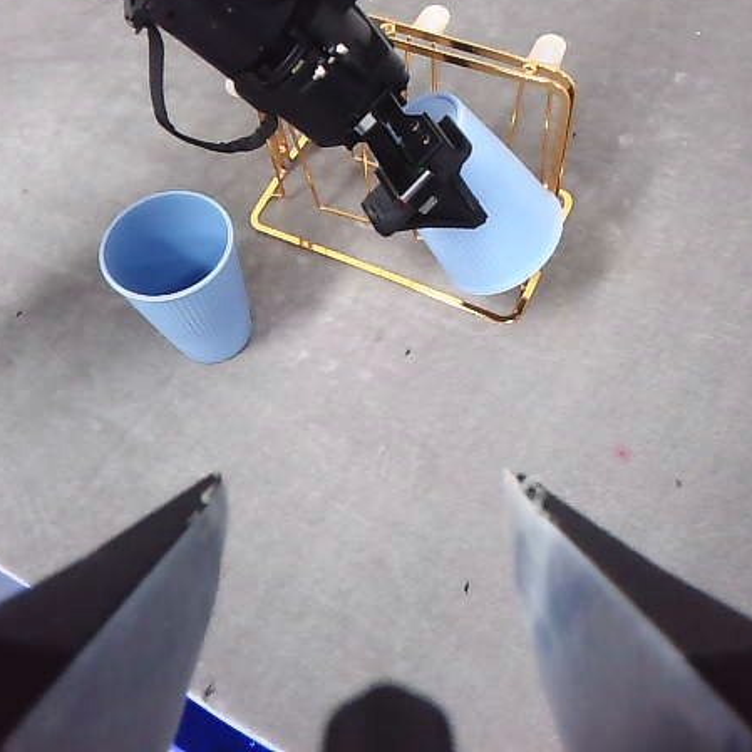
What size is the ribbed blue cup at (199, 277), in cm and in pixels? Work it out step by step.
Actual span ≈ 11.3 cm
Edges: (127, 208), (251, 327)
Span in pixels = √((251 - 127)² + (327 - 208)²) = 172 px
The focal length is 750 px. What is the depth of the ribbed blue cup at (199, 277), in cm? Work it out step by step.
Distance = focal length × actual span / span in pixels = 750 × 11.3 / 172 = 49.3 cm
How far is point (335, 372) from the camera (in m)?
0.535
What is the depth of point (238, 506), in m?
0.495
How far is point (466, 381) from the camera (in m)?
0.523
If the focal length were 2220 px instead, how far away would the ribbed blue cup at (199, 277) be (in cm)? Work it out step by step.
Distance = focal length × actual span / span in pixels = 2220 × 11.3 / 172 = 145.8 cm
